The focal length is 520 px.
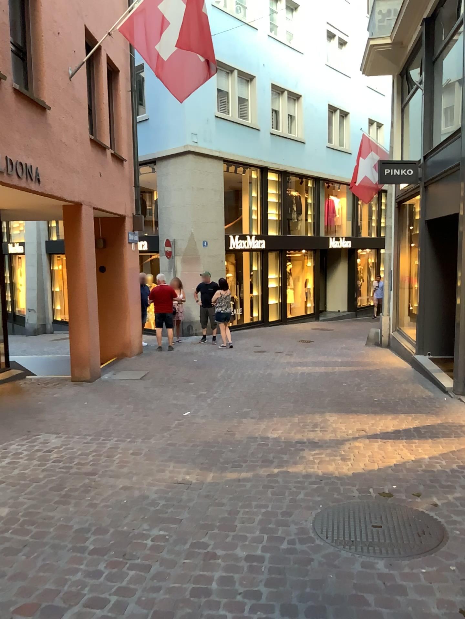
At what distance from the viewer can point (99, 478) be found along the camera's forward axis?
358 centimetres

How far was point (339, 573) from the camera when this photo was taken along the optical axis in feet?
7.81

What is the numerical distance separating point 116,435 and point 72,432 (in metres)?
0.40

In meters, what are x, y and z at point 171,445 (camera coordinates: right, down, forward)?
(-0.51, 1.22, 4.43)

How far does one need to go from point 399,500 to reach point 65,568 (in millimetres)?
1973

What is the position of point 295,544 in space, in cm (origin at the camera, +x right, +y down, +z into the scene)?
(33, 125, 268)

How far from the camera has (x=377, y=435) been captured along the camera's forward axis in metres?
4.61

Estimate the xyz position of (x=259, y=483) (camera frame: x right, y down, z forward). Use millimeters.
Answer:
(189, 1240, 3541)

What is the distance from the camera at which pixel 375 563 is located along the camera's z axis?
96.9 inches

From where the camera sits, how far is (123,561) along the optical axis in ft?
8.20

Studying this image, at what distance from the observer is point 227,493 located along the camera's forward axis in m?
3.37

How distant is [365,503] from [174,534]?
1.20m

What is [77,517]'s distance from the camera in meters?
2.96

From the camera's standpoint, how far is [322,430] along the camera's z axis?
4824mm

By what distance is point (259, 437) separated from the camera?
464 cm
